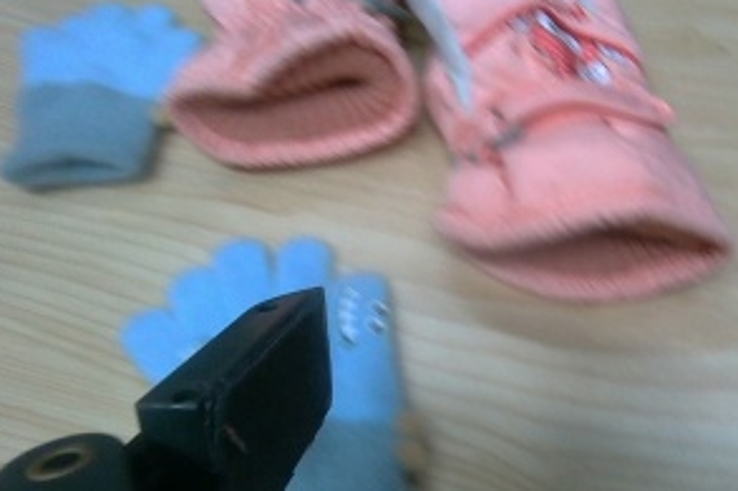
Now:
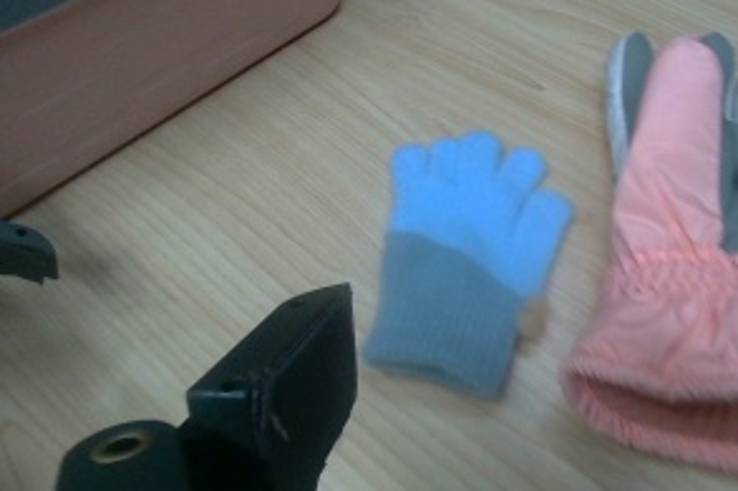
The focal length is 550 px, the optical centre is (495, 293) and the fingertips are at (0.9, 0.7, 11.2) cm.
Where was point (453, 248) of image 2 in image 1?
[83, 84]
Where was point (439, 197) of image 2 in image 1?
[69, 54]
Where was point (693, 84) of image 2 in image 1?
out of view
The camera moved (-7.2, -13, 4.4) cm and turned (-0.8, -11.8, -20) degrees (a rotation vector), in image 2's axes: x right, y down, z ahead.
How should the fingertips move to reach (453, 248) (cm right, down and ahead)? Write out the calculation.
In image 1: (83, 84)
Lens distortion: small
With the camera's turn undone = (83, 84) rotated by (0.8, 11.8, 20) degrees = (318, 0)
Shift in y = 0 - 248 = -248 px
Pixels from centre = 0 - 293 = -293 px
Depth = (focal length * move down - pixels from centre * move ahead) / shift = (550 * (-13) - (-293) * 4.4) / (-248) = (-7150 - (-1289.2)) / (-248) = -5860.8 / (-248) = 23.6 cm
Right of the camera = (x - centre x) * depth / focal length = (453 - 495) * 23.6 / 550 = -1.8 cm
Down from the camera = (y - centre y) * depth / focal length = (248 - 293) * 23.6 / 550 = -1.9 cm
Offset = (right, down, depth) - fingertips = (-1.8, -1.9, 23.6) - (0.9, 0.7, 11.2) = (-2.7, -2.6, 12.4) cm
Between the fingers? no
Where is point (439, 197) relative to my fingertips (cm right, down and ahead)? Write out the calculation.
In image 1: (69, 54)
Lens distortion: small
With the camera's turn undone = (69, 54) rotated by (0.8, 11.8, 20) degrees = (316, -29)
Shift in y = -29 - 197 = -226 px
Pixels from centre = -29 - 293 = -322 px
Depth = (focal length * move down - pixels from centre * move ahead) / shift = (550 * (-13) - (-322) * 4.4) / (-226) = (-7150 - (-1416.8)) / (-226) = -5733.2 / (-226) = 25.4 cm
Right of the camera = (x - centre x) * depth / focal length = (439 - 495) * 25.4 / 550 = -2.6 cm
Down from the camera = (y - centre y) * depth / focal length = (197 - 293) * 25.4 / 550 = -4.4 cm
Offset = (right, down, depth) - fingertips = (-2.6, -4.4, 25.4) - (0.9, 0.7, 11.2) = (-3.5, -5.1, 14.2) cm
Between the fingers? no
